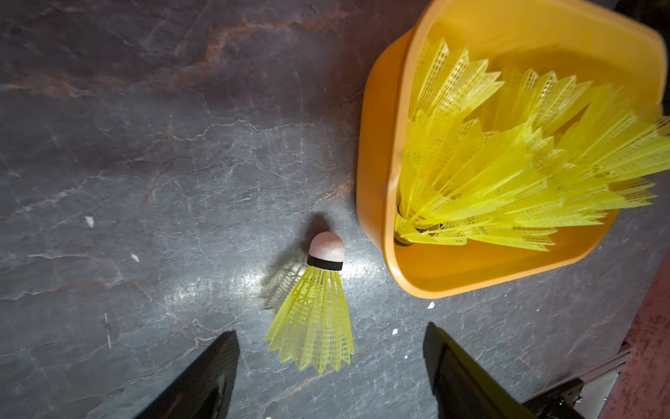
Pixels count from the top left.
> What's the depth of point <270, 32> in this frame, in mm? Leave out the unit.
138
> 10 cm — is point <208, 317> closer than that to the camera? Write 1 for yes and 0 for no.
0
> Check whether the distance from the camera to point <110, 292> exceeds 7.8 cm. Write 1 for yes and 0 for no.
1
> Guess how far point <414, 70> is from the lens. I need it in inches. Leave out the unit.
4.1
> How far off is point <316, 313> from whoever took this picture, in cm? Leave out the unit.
15.4
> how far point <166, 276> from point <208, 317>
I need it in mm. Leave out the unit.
42
